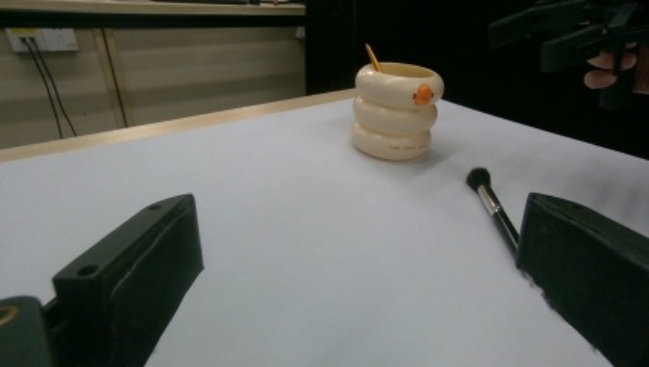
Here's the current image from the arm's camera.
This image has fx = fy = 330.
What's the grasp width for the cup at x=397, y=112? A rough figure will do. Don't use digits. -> ten centimetres
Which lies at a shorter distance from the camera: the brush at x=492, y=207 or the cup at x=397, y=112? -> the brush
